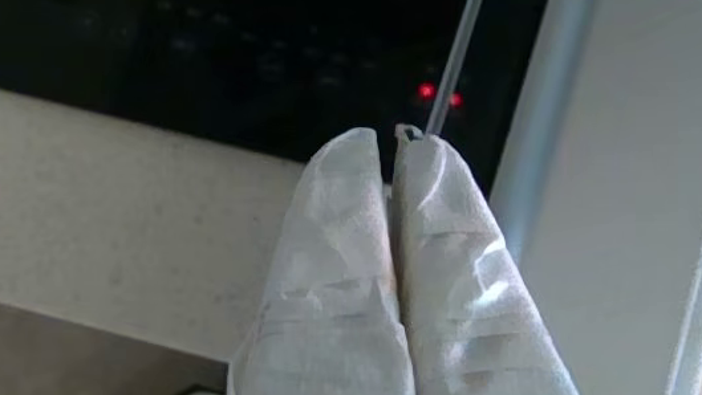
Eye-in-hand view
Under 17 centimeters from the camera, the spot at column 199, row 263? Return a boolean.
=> false
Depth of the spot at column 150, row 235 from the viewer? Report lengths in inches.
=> approx. 15.9 inches
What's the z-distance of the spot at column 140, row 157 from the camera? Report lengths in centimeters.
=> approx. 41.0 centimeters
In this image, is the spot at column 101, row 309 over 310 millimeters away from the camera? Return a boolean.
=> true
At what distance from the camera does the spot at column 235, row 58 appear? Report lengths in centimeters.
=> approx. 41.8 centimeters
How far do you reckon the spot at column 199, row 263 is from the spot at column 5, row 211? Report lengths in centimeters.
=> approx. 9.8 centimeters
